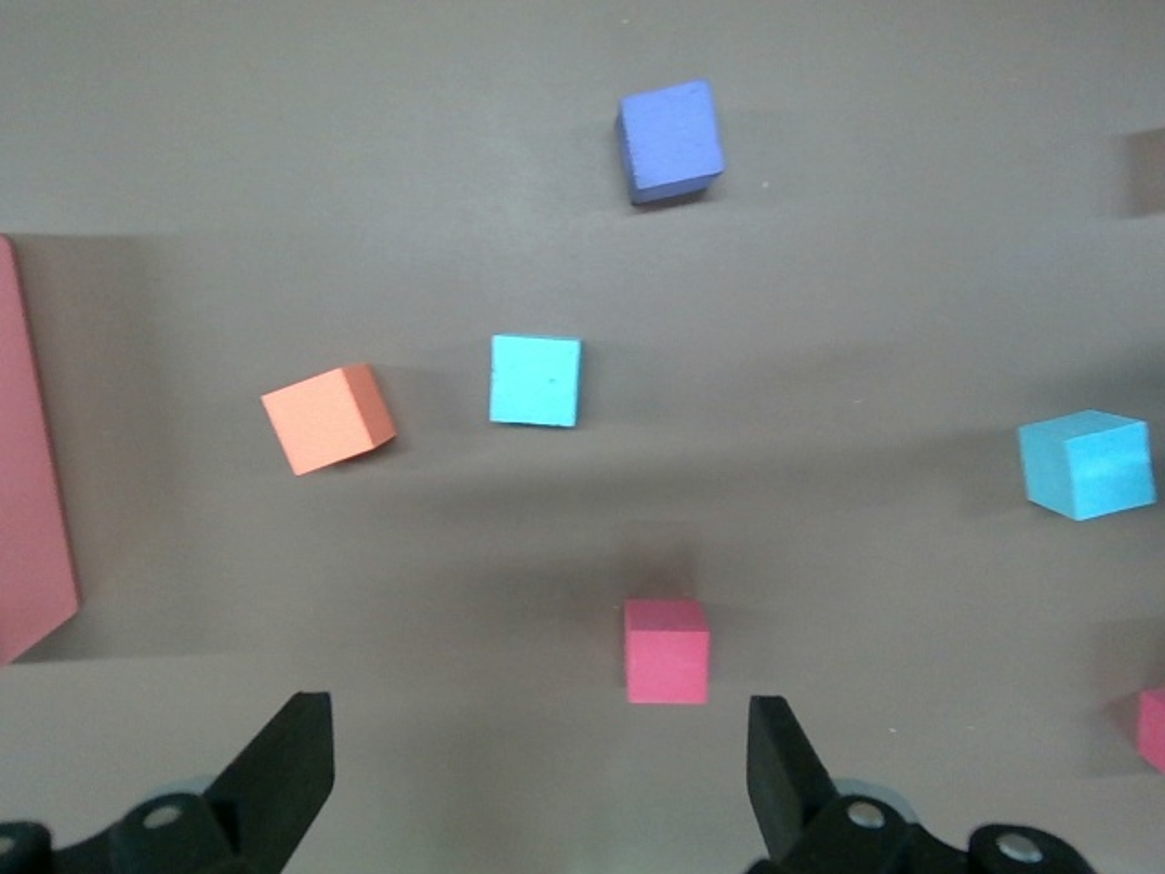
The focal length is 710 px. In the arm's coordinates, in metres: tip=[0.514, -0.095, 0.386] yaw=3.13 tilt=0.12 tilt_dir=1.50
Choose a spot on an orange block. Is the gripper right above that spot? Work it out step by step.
Orange block: pixel (330, 417)
Spot straight below the gripper: (578, 421)
Offset right in the picture ~ -0.168 m
Offset up in the picture ~ 0.016 m
Picture right, in the arm's axes = (cos(yaw), sin(yaw)) = (cos(3.13), sin(3.13)) = (-1.000, 0.012)
Picture up, in the arm's axes = (-sin(yaw), cos(yaw)) = (-0.012, -1.000)
Move = offset right * picture right + offset up * picture up = -0.168 * (-1.000, 0.012) + 0.016 * (-0.012, -1.000) = (0.168, -0.018) m
New position = tip + move = (0.514, -0.095) + (0.168, -0.018) = (0.682, -0.113) m
Distance to move = sqrt(0.168**2 + (-0.018)**2) = 0.169 m
Lined up (within 0.02 m)? 0.169 >= 0.02, so no
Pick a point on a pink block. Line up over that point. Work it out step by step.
Pink block: pixel (665, 632)
Spot straight below the gripper: (578, 421)
Offset right in the picture ~ 0.063 m
Offset up in the picture ~ -0.148 m
Picture right, in the arm's axes = (cos(yaw), sin(yaw)) = (cos(3.13), sin(3.13)) = (-1.000, 0.012)
Picture up, in the arm's axes = (-sin(yaw), cos(yaw)) = (-0.012, -1.000)
Move = offset right * picture right + offset up * picture up = 0.063 * (-1.000, 0.012) + (-0.148) * (-0.012, -1.000) = (-0.061, 0.149) m
New position = tip + move = (0.514, -0.095) + (-0.061, 0.149) = (0.453, 0.054) m
Distance to move = sqrt((-0.061)**2 + 0.149**2) = 0.161 m
Lined up to begin with (within 0.02 m)? 0.161 >= 0.02, so no
